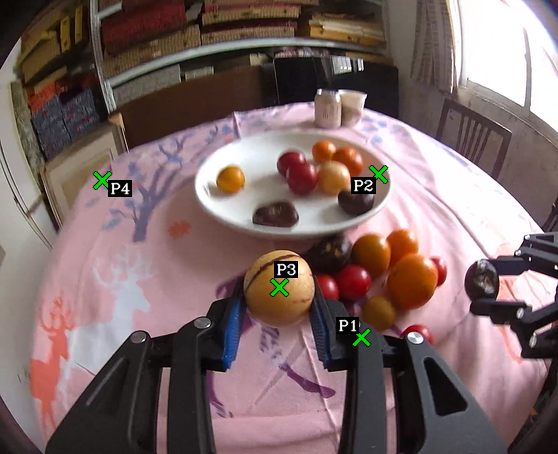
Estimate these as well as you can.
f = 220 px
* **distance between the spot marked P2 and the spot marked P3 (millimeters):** 241
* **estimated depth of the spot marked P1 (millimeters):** 68
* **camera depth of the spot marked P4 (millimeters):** 396
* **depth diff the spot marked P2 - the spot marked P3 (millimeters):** 171
